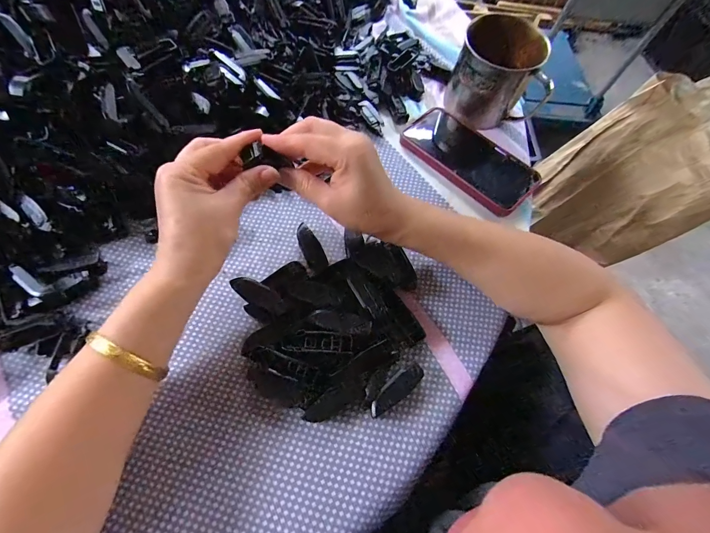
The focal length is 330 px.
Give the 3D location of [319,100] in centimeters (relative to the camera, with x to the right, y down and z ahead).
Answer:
(-4.3, -19.7, 39.3)

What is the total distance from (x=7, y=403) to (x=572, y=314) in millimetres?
452

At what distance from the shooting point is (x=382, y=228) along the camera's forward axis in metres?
0.268

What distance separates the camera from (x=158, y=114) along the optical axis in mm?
318

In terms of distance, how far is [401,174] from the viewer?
0.391 metres

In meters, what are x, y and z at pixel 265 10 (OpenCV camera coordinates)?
(-0.113, -0.323, 0.414)

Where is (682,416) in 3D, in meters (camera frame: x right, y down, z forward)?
(0.204, 0.093, 0.215)

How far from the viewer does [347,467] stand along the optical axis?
26.0 cm

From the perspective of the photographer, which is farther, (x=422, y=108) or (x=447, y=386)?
(x=422, y=108)

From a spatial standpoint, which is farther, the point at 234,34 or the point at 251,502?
the point at 234,34

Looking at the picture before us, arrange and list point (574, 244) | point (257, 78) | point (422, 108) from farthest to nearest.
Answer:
point (574, 244) → point (422, 108) → point (257, 78)

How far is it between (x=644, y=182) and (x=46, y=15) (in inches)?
43.47

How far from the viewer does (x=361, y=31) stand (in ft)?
1.610

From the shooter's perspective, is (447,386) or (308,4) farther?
(308,4)

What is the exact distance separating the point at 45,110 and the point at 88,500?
310 mm

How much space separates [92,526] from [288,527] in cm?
12.2

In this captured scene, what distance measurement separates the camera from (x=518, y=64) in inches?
15.88

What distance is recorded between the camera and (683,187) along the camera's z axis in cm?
67.9

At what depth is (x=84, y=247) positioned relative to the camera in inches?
11.82

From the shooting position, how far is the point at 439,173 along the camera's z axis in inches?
15.31

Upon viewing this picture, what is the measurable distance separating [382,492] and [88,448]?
0.200 meters

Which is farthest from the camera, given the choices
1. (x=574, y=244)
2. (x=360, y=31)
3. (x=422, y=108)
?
(x=574, y=244)

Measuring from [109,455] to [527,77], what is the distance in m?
0.510
